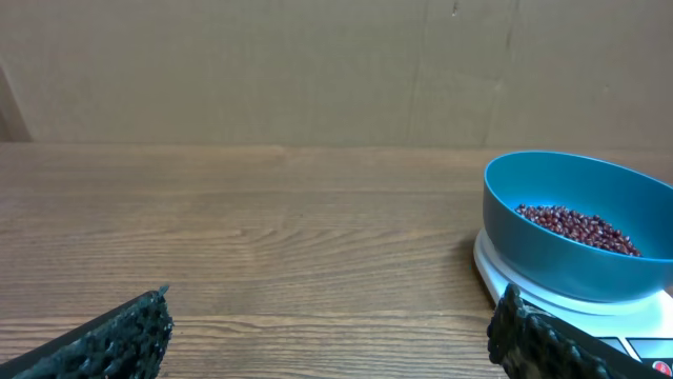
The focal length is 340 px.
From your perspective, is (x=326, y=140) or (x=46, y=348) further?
(x=326, y=140)

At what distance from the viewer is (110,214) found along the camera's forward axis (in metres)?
0.404

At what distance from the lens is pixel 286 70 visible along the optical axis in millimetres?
543

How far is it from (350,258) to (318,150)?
27.8 centimetres

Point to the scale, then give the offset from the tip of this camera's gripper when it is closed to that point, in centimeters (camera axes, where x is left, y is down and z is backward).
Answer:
(547,299), offset (-17.0, 5.4, -17.8)

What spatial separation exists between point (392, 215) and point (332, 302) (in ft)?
0.513

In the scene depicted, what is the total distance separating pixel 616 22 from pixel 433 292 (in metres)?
0.549

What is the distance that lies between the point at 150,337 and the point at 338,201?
1.195ft

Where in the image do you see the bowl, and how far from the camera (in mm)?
(583,232), 321 mm

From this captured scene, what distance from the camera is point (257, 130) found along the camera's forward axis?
1.934 ft

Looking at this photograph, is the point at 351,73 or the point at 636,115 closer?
the point at 351,73

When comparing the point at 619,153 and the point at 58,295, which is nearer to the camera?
the point at 58,295

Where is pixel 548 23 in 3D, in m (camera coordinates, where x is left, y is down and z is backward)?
(-0.330, -0.262, -0.531)

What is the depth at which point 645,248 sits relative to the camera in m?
0.300

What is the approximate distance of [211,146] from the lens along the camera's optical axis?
0.585 metres

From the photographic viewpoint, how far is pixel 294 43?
1.724ft

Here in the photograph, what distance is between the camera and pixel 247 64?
1.760 feet

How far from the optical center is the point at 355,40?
20.78 inches

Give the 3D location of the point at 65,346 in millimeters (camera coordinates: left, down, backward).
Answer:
(51, 29, -63)
